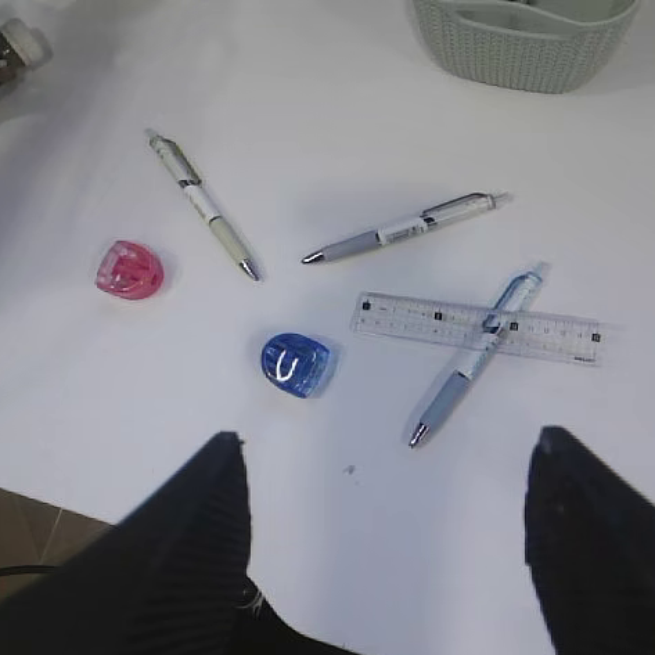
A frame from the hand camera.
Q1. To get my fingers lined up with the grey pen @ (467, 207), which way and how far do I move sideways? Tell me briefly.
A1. The TCP must translate sideways to align with the grey pen @ (467, 207), by 6.4 centimeters right.

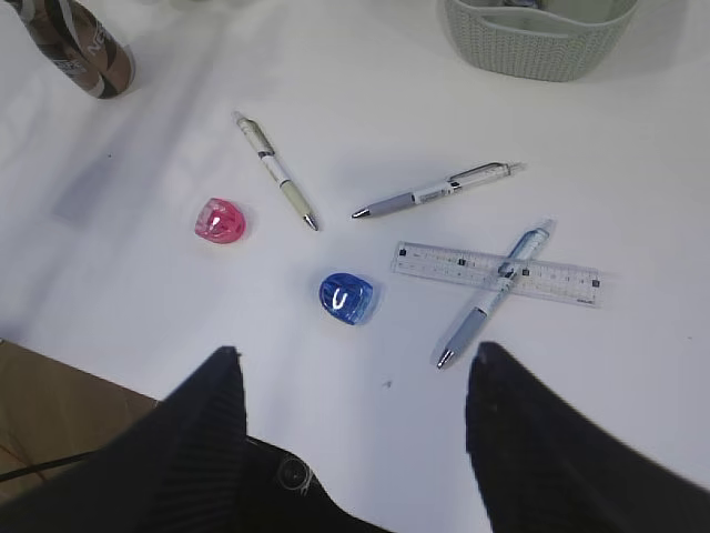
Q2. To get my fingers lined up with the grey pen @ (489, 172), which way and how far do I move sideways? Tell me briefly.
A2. The TCP must translate sideways to align with the grey pen @ (489, 172), by 12.2 centimeters right.

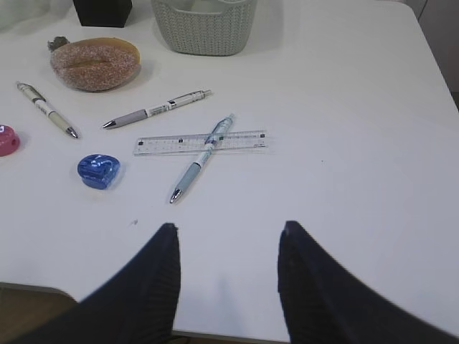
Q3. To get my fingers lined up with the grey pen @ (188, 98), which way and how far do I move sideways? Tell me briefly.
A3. The TCP must translate sideways to align with the grey pen @ (188, 98), by 4.5 centimeters left.

